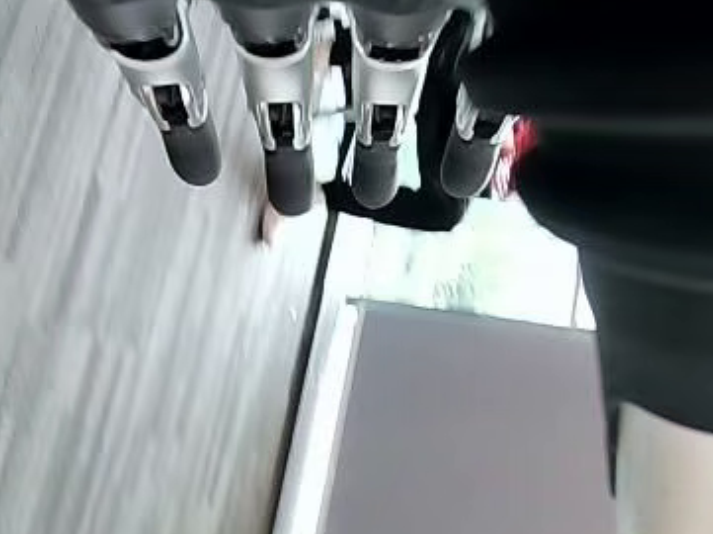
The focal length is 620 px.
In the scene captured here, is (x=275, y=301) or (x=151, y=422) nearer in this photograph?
(x=151, y=422)

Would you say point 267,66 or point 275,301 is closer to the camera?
point 267,66

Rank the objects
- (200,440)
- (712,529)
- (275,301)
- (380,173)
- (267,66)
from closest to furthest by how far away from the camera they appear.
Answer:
1. (712,529)
2. (267,66)
3. (380,173)
4. (200,440)
5. (275,301)

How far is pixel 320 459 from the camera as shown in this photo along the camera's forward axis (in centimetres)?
176.3

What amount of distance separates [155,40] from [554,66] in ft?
0.254

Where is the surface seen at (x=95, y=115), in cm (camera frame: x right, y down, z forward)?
(-37.5, -21.4, 93.3)

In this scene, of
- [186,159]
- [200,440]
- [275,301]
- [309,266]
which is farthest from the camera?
[309,266]

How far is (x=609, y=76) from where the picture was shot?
6.7cm

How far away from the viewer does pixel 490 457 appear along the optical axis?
1697 millimetres

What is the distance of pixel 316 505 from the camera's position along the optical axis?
1.739 meters

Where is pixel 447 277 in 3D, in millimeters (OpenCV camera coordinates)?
(280, 35, 1905)

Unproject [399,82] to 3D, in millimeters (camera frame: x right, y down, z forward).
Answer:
(10, -43, 149)

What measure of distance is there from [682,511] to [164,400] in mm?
1155

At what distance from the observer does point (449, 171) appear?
192 mm

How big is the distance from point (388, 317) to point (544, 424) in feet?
1.814

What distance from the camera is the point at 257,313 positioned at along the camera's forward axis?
1465 millimetres

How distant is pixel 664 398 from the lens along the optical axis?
9.3 centimetres

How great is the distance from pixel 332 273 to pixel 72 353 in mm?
938

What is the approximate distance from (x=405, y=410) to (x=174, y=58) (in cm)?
173.3

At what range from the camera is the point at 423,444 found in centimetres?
175.0

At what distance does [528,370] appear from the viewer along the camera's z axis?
68.56 inches

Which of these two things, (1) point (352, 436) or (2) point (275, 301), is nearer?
(2) point (275, 301)

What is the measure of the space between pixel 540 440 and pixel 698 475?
5.603 feet
